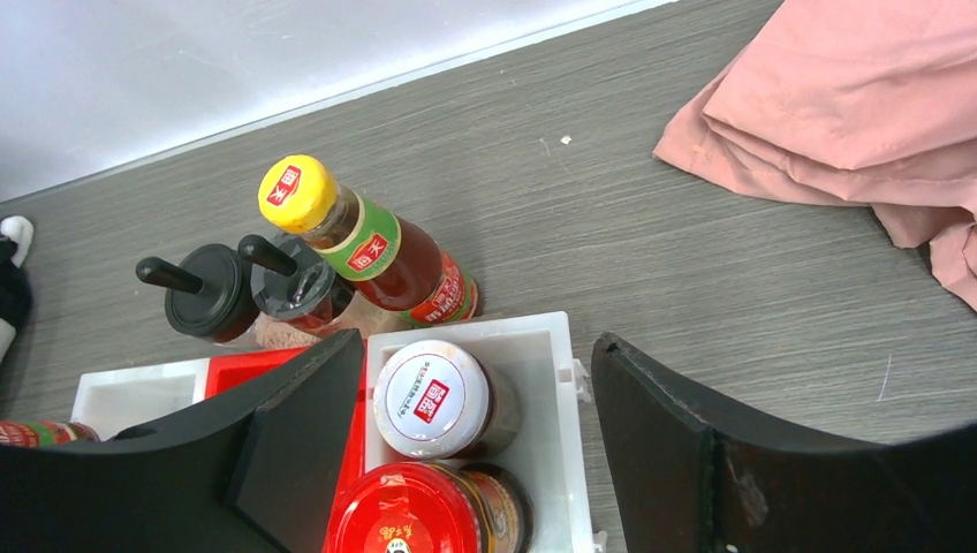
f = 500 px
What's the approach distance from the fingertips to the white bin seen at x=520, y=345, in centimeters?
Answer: 7.6 centimeters
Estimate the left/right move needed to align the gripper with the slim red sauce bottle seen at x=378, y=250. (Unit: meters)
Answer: 0.048 meters left
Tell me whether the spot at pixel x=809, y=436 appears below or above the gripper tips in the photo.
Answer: below
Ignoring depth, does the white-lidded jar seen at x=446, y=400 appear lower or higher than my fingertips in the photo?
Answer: lower
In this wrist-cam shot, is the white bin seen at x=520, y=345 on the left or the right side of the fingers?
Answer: right
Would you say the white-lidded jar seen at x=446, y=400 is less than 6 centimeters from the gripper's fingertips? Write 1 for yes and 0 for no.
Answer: 0
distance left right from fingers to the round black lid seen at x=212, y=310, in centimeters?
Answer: 16.4 centimeters left
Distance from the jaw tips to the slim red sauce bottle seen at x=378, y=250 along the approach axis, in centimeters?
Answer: 8.8 centimeters
